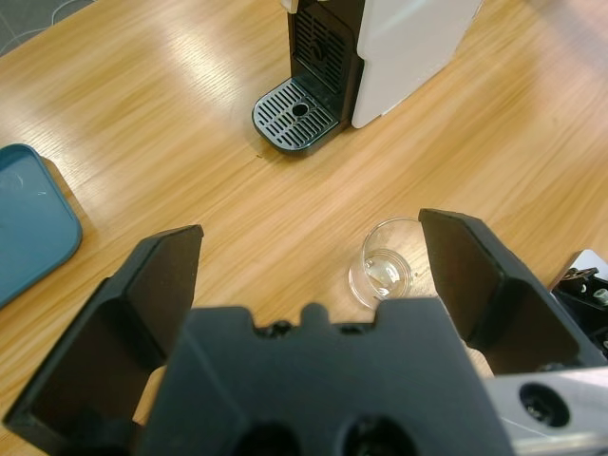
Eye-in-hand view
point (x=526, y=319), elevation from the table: 22.2 cm
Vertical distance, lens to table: 29.4 cm
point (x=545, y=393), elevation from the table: 24.3 cm
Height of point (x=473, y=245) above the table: 21.4 cm
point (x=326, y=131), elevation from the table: 2.5 cm
